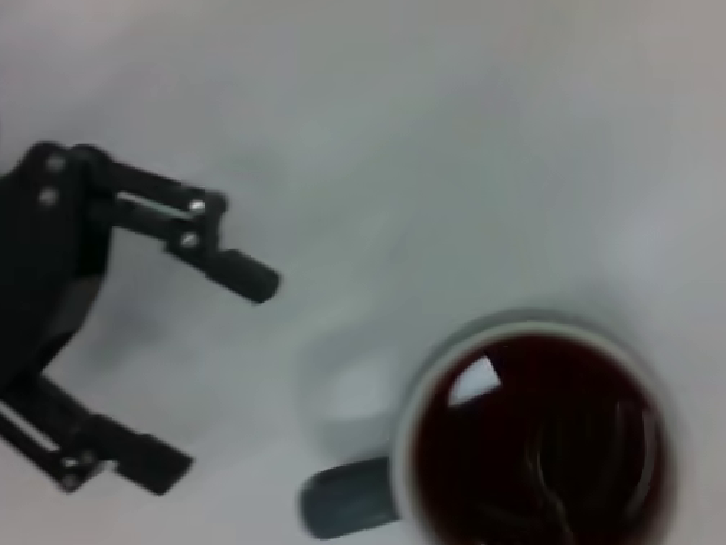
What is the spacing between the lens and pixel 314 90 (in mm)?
341

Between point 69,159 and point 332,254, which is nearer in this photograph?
point 69,159

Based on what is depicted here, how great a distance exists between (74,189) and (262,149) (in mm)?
97

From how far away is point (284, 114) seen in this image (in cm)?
34.2

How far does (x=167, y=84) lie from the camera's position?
0.35 meters

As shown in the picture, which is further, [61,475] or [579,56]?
[579,56]

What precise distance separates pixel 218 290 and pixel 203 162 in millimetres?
51

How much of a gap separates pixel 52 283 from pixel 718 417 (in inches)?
8.88

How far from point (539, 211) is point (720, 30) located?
93 millimetres

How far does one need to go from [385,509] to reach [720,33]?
0.687 ft

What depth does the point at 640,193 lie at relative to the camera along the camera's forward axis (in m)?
0.32

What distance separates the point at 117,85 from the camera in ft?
1.16

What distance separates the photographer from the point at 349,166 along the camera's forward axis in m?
0.34

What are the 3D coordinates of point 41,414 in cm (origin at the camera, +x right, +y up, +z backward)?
(-9.8, -4.3, -27.2)

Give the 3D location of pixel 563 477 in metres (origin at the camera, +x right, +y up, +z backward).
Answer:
(0.068, -0.070, -0.293)

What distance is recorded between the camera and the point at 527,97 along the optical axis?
0.33 metres

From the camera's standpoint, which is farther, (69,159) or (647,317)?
(647,317)

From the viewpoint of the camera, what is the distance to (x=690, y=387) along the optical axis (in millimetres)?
307

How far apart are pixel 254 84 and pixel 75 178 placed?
0.11 m

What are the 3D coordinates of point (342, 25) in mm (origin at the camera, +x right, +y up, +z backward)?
(-8, 96, -341)

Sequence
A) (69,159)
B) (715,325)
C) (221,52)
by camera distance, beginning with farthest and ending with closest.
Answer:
(221,52) > (715,325) > (69,159)

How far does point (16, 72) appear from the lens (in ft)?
1.19

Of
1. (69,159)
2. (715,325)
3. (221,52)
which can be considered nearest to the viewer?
(69,159)
